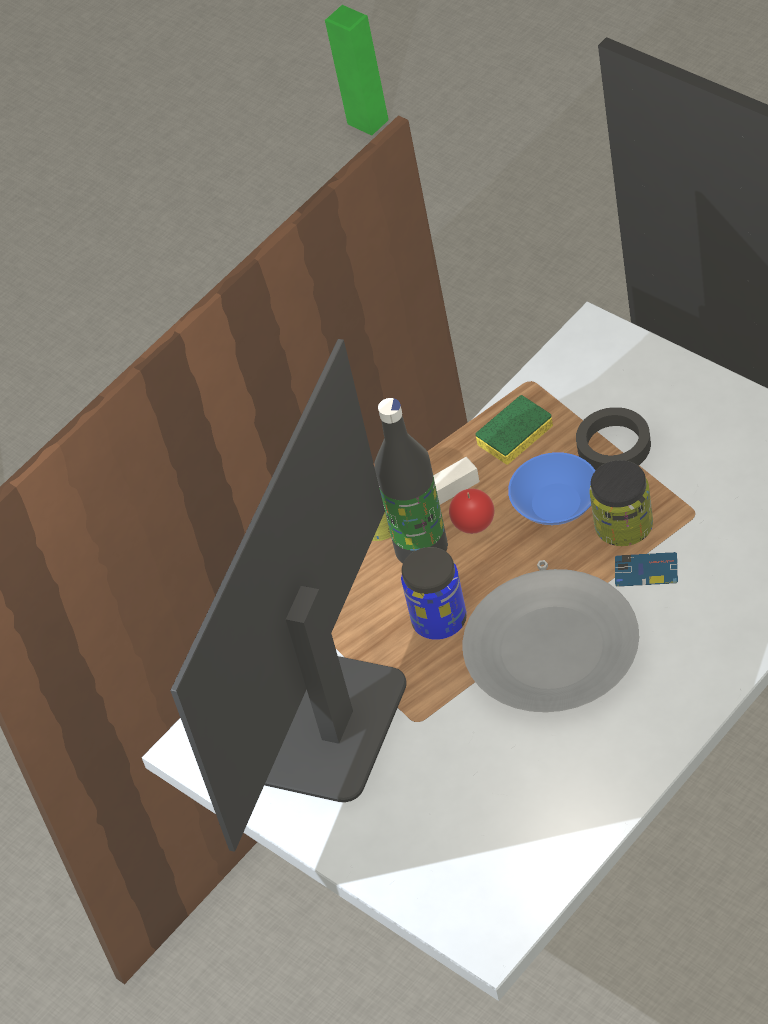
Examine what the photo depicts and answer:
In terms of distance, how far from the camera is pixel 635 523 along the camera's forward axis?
12.111 feet

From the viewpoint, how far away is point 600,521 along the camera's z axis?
145.77 inches

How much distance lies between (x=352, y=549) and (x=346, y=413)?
0.21 meters

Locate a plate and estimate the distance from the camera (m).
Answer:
(550,640), 3.642 m

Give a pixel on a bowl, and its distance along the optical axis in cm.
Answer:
(552, 488), 381.2 cm

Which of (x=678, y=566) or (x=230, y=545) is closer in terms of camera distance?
(x=678, y=566)

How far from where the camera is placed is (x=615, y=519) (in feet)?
12.07

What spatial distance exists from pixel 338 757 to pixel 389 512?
1.163 feet

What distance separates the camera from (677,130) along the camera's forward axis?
12.400ft

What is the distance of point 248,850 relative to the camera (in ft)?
15.20

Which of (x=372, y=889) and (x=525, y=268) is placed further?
(x=525, y=268)

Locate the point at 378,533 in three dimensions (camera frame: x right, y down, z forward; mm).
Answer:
(-8, 30, 3784)

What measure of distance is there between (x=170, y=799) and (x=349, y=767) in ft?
2.87

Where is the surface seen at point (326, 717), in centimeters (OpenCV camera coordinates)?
(-7.6, 27.1, 353.8)

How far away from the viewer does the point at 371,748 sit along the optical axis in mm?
3567

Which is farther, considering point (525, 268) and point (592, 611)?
point (525, 268)

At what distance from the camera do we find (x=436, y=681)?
3.63 meters

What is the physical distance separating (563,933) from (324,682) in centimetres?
113.1

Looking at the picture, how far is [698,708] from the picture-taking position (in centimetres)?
354.1
